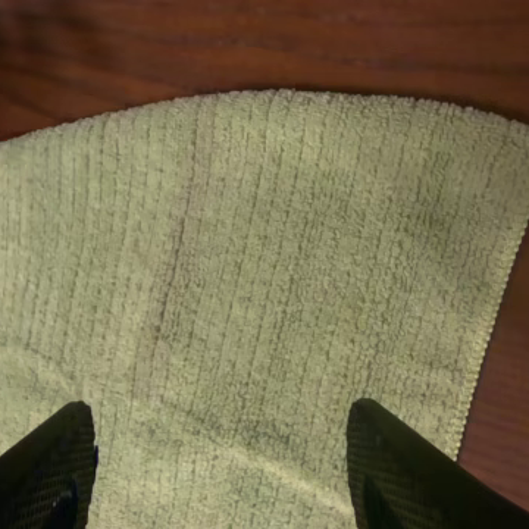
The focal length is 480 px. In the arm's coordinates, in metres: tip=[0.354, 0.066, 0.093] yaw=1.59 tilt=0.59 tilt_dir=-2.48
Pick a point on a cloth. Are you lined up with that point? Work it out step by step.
Cloth: at (210, 263)
Spot straight below the gripper: (312, 357)
Error right in the image ≈ -0.044 m
Error up in the image ≈ 0.039 m
Image right, in the arm's axes = (cos(yaw), sin(yaw)) = (cos(1.59), sin(1.59)) = (-0.019, 1.000)
Image up, in the arm's axes = (-sin(yaw), cos(yaw)) = (-1.000, -0.019)
Move = error right × image right + error up × image up = -0.044 × (-0.019, 1.000) + 0.039 × (-1.000, -0.019) = (-0.038, -0.045) m
New position = tip + move = (0.354, 0.066) + (-0.038, -0.045) = (0.316, 0.021) m
Length of the move = √((-0.038)² + (-0.045)²) = 0.059 m
Lined up (within 0.02 m)? 0.059 ≥ 0.02, so no
